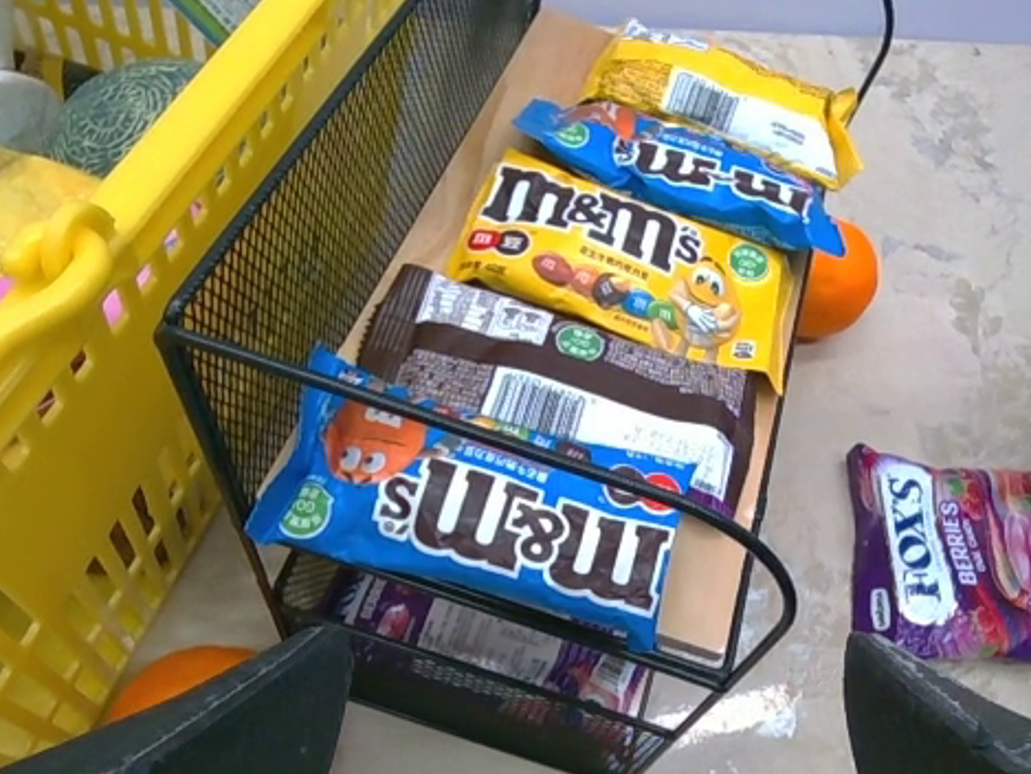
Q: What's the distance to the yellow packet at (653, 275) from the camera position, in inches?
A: Approx. 12.2 inches
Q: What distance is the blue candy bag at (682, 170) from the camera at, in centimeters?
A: Approx. 33.3 centimeters
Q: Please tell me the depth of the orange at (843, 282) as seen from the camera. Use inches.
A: Approx. 20.3 inches
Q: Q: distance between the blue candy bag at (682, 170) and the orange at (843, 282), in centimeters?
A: Approx. 21.2 centimeters
